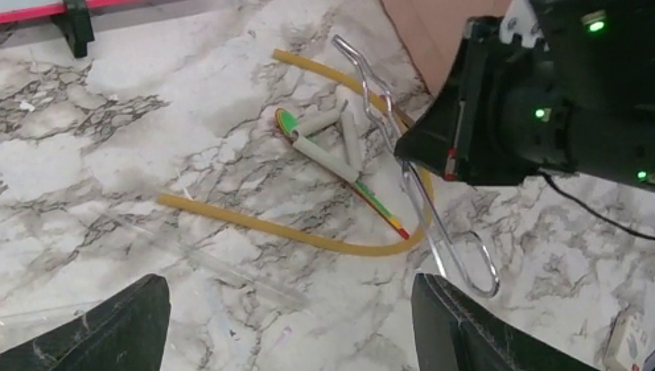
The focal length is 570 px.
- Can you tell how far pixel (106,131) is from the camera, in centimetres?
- 38.1 centimetres.
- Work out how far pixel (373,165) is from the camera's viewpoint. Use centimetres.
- 47.6 centimetres.
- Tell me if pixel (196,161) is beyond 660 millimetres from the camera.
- No.
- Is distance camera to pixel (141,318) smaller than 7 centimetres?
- No.
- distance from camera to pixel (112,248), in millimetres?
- 352 millimetres.
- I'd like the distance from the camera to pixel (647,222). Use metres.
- 0.625 metres.
